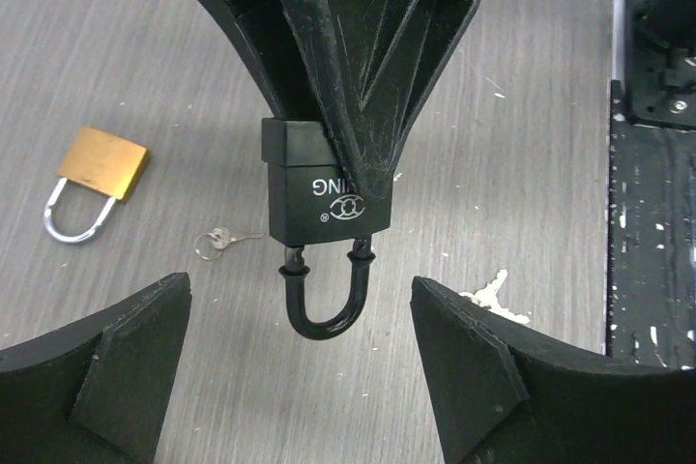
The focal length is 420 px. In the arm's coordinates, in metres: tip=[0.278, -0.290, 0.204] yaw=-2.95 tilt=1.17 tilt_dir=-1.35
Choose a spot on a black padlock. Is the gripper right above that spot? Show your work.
Black padlock: pixel (319, 213)
Spot straight below the gripper: (302, 295)
Gap right in the image ≈ 0.008 m
Gap up in the image ≈ 0.027 m
Image right, in the arm's axes = (cos(yaw), sin(yaw)) = (cos(-2.95), sin(-2.95)) = (-0.982, -0.190)
Image up, in the arm's axes = (-sin(yaw), cos(yaw)) = (0.190, -0.982)
Move = gap right · image right + gap up · image up = 0.008 · (-0.982, -0.190) + 0.027 · (0.190, -0.982) = (-0.003, -0.028) m
Target = tip + move = (0.278, -0.290) + (-0.003, -0.028) = (0.275, -0.318) m
Length of the move = √((-0.003)² + (-0.028)²) = 0.028 m
Lined up (within 0.02 m)? 0.028 ≥ 0.02, so no
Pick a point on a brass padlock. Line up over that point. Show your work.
Brass padlock: pixel (105, 159)
Spot straight below the gripper: (302, 295)
Gap right in the image ≈ -0.177 m
Gap up in the image ≈ 0.138 m
Image right, in the arm's axes = (cos(yaw), sin(yaw)) = (cos(-2.95), sin(-2.95)) = (-0.982, -0.190)
Image up, in the arm's axes = (-sin(yaw), cos(yaw)) = (0.190, -0.982)
Move = gap right · image right + gap up · image up = -0.177 · (-0.982, -0.190) + 0.138 · (0.190, -0.982) = (0.200, -0.102) m
Target = tip + move = (0.278, -0.290) + (0.200, -0.102) = (0.478, -0.392) m
Length of the move = √(0.200² + (-0.102)²) = 0.225 m
Lined up already (within 0.02 m)? 0.225 ≥ 0.02, so no
